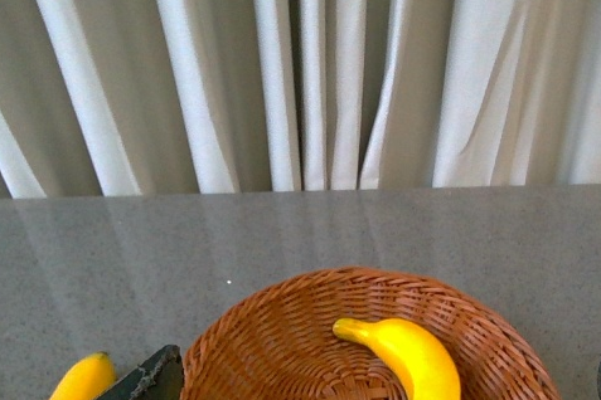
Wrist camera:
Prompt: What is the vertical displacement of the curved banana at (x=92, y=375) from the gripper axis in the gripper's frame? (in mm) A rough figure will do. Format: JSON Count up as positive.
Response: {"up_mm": -188}

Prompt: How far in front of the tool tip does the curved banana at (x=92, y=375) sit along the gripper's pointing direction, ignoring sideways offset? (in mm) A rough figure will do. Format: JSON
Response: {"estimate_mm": 188}

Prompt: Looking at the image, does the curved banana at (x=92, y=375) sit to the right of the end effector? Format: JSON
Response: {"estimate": false}

